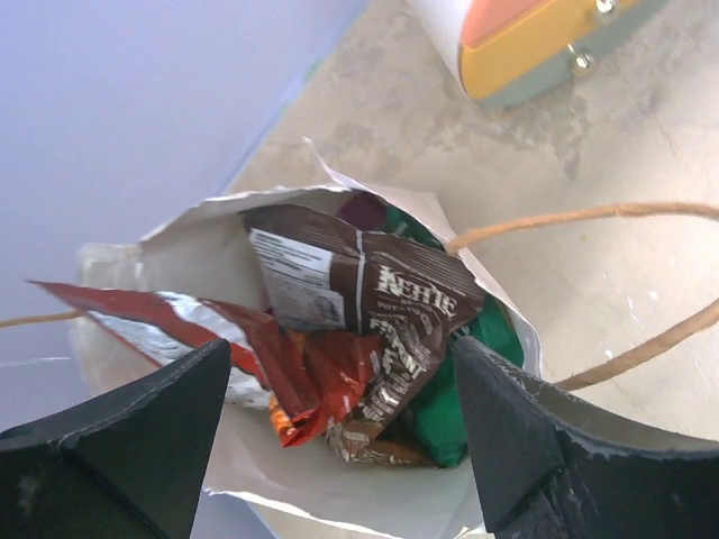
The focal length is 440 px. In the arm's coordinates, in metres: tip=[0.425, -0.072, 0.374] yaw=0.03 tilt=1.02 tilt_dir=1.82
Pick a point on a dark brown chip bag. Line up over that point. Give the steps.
Dark brown chip bag: at (388, 294)
Going straight down, the gripper lands at: (422, 343)
Offset right in the image ~ -0.021 m
Offset up in the image ~ 0.032 m
Image right, in the arm's axes = (cos(yaw), sin(yaw)) = (cos(0.03), sin(0.03)) = (1.000, 0.030)
Image up, in the arm's axes = (-sin(yaw), cos(yaw)) = (-0.030, 1.000)
Move = offset right * image right + offset up * image up = -0.021 * (1.000, 0.030) + 0.032 * (-0.030, 1.000) = (-0.022, 0.031) m
Target = tip + move = (0.425, -0.072) + (-0.022, 0.031) = (0.403, -0.041) m
Distance to move = sqrt((-0.022)**2 + 0.031**2) = 0.038 m
Lined up already (within 0.02 m)? 0.038 >= 0.02, so no
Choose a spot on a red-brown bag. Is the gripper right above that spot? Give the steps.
Red-brown bag: at (301, 373)
Going straight down, the gripper lands at: (422, 343)
Offset right in the image ~ -0.062 m
Offset up in the image ~ -0.017 m
Image right, in the arm's axes = (cos(yaw), sin(yaw)) = (cos(0.03), sin(0.03)) = (1.000, 0.030)
Image up, in the arm's axes = (-sin(yaw), cos(yaw)) = (-0.030, 1.000)
Move = offset right * image right + offset up * image up = -0.062 * (1.000, 0.030) + (-0.017) * (-0.030, 1.000) = (-0.061, -0.019) m
Target = tip + move = (0.425, -0.072) + (-0.061, -0.019) = (0.364, -0.091) m
Distance to move = sqrt((-0.061)**2 + (-0.019)**2) = 0.064 m
Lined up (within 0.02 m)? 0.064 >= 0.02, so no
